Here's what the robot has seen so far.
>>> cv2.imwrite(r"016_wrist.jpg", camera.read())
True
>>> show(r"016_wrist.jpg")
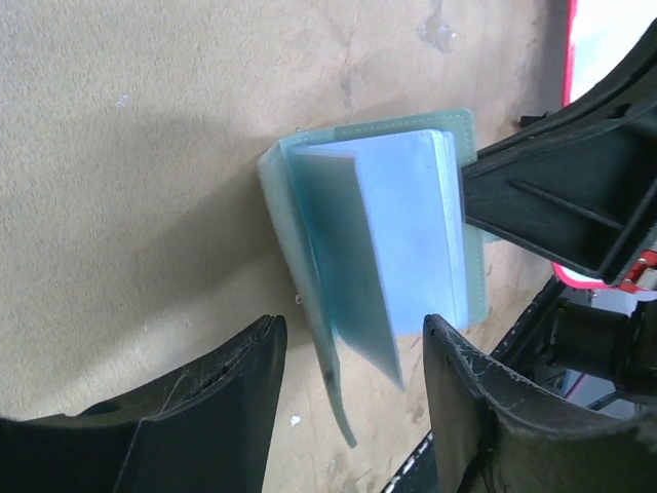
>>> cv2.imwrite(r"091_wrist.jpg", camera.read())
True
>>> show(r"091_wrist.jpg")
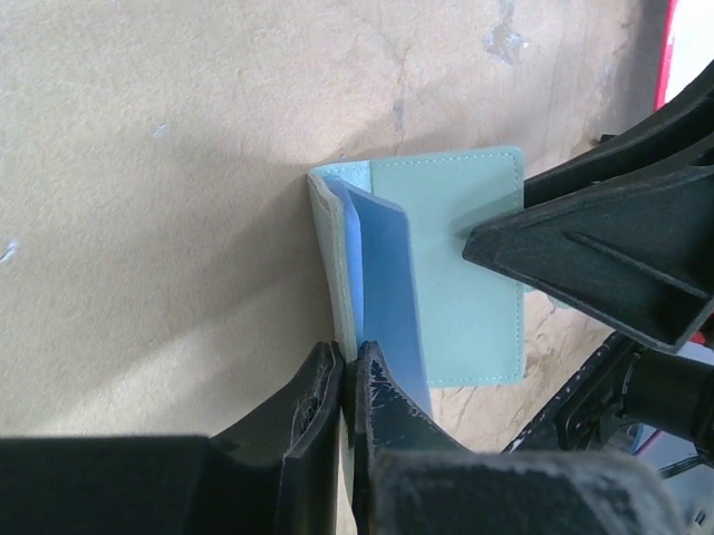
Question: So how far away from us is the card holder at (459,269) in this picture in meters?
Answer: 0.185

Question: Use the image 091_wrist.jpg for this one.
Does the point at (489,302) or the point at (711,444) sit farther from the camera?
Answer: point at (711,444)

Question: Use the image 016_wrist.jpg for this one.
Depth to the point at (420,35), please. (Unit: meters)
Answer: 0.243

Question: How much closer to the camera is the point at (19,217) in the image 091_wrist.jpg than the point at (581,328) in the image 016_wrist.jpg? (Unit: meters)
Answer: 0.239

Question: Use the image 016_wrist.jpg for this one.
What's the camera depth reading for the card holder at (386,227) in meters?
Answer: 0.169

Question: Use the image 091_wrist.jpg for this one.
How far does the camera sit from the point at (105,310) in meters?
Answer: 0.153

